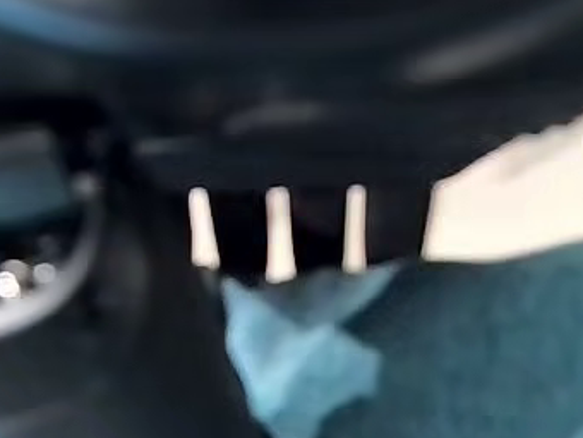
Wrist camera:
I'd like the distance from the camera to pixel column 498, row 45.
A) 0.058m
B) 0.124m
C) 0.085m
A

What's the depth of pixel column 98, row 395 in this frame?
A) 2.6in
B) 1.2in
A

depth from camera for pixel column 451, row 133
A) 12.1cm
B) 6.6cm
B

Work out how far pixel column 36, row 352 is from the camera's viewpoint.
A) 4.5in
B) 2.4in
B

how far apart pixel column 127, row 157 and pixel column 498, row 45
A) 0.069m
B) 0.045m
B

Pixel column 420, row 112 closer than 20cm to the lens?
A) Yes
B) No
A

